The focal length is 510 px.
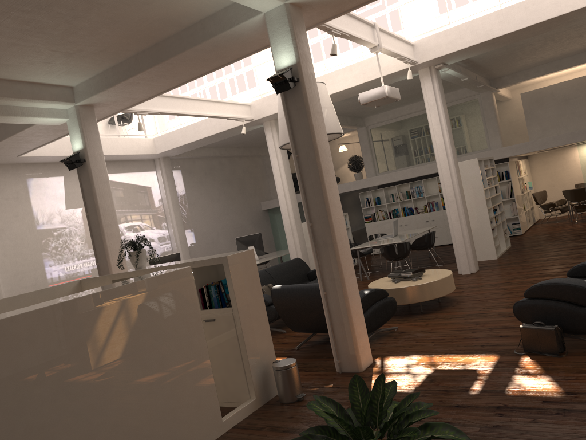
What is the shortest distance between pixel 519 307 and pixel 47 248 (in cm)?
1203

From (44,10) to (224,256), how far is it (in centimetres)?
377

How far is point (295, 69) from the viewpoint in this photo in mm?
6736

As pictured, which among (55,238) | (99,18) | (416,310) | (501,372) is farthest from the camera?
(55,238)

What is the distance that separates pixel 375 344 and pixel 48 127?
783 centimetres

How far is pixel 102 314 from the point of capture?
15.3 feet

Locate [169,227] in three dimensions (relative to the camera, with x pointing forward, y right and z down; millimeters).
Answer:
(17363, -4239, 245)

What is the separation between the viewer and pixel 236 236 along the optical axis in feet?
66.6

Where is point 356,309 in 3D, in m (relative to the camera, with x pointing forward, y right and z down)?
(6.91, 0.87, 1.21)

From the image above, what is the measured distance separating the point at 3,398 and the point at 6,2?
178 inches

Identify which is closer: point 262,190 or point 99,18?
point 99,18

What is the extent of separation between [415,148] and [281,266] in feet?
30.7

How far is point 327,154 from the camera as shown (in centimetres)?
692

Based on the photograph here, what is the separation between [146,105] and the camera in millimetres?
10952

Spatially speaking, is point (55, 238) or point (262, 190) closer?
point (55, 238)

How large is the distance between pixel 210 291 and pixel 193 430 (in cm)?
174

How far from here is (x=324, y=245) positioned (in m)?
6.82

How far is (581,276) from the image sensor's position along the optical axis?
6962 millimetres

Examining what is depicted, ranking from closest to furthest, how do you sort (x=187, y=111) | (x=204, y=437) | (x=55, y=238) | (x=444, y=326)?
(x=204, y=437) < (x=444, y=326) < (x=187, y=111) < (x=55, y=238)

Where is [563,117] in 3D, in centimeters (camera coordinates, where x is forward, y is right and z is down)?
(1673, 891, -337)

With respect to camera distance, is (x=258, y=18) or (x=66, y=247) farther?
(x=66, y=247)

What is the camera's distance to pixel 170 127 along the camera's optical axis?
682 inches

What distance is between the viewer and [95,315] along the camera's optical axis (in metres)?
4.62
